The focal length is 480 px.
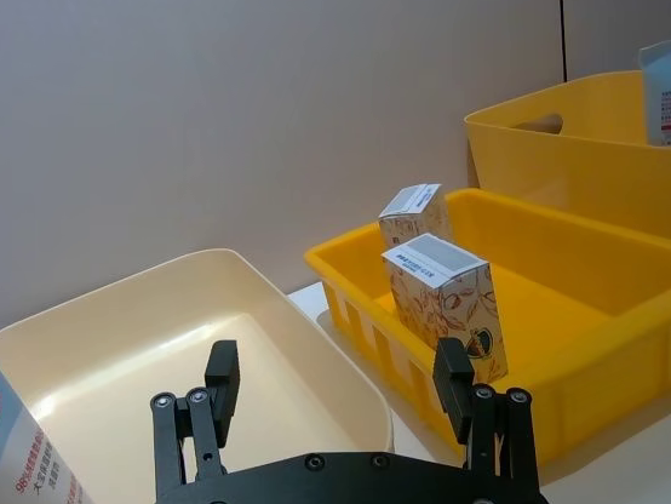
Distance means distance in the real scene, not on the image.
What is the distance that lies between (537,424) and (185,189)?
0.351 metres

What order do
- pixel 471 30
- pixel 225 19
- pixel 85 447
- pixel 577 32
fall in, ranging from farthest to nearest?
pixel 577 32, pixel 471 30, pixel 225 19, pixel 85 447

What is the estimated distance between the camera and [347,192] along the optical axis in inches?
20.13

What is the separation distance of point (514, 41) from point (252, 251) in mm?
369

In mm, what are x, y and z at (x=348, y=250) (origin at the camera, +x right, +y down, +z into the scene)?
(11, -1, 423)

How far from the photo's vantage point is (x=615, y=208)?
0.380 m

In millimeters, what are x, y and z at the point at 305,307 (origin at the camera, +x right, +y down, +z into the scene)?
(-31, 56, 487)

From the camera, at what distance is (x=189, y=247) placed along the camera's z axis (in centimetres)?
46.4

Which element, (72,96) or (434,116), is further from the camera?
(434,116)

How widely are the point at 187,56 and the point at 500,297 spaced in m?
0.338

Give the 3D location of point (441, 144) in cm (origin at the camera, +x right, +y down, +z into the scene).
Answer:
(11.8, -11.9, 53.9)

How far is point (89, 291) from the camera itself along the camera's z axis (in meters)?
0.439

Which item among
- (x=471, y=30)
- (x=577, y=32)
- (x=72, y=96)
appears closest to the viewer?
(x=72, y=96)

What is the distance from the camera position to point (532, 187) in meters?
0.460

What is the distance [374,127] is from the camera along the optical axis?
50.2 cm

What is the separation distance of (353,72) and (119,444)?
0.391 metres

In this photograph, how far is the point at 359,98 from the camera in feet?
1.594

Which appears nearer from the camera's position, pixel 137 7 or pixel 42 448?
pixel 42 448

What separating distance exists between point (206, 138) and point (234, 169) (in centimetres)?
3.8

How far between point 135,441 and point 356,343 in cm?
18.5

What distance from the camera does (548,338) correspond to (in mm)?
343

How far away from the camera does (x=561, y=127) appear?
58.2cm

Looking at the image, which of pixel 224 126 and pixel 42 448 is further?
pixel 224 126
